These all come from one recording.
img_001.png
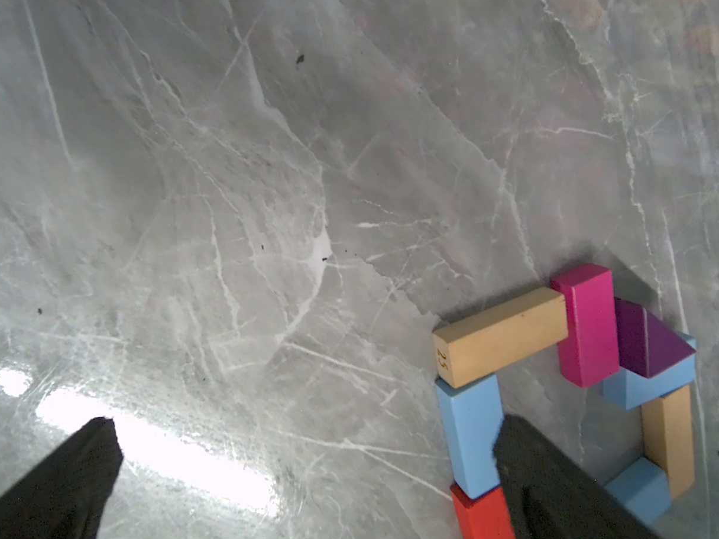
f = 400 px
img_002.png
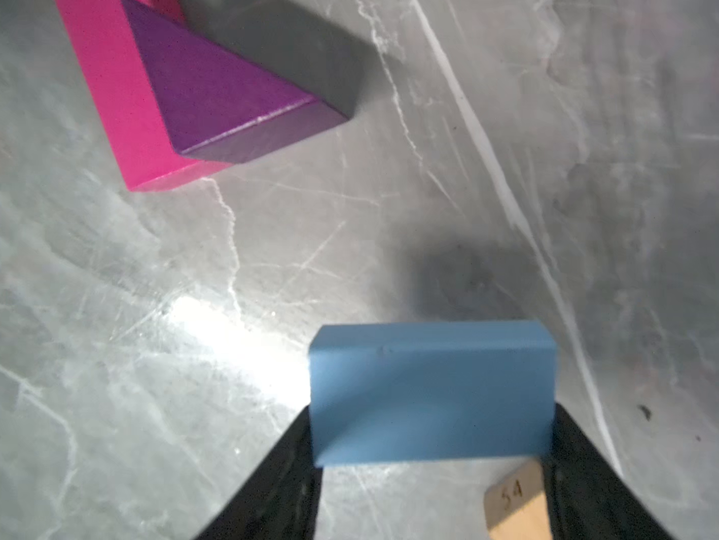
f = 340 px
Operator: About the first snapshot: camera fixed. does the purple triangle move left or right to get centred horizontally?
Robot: left
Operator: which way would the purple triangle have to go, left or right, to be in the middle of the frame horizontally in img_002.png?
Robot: right
